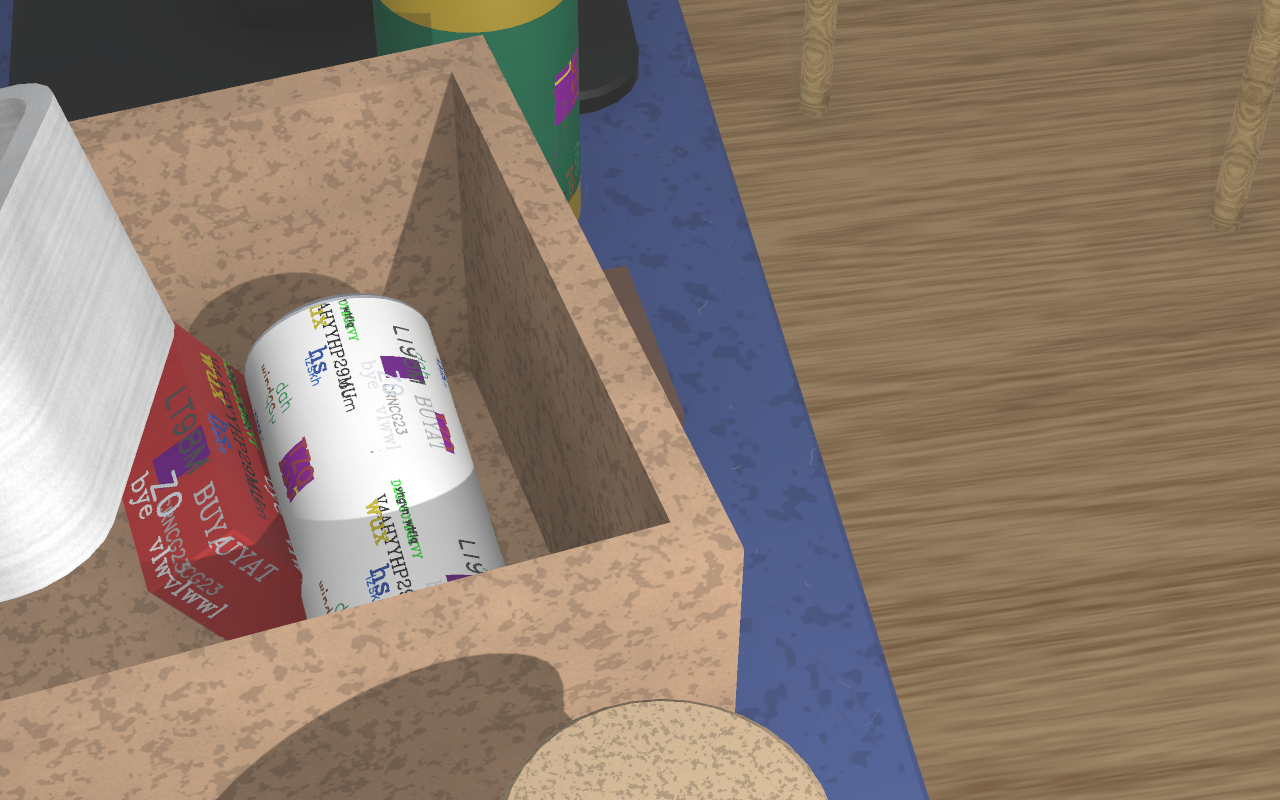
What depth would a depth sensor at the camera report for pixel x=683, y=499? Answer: around 541 mm
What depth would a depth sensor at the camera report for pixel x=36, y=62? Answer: around 829 mm
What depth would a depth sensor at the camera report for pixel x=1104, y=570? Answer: around 1773 mm
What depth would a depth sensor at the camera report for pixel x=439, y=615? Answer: around 517 mm
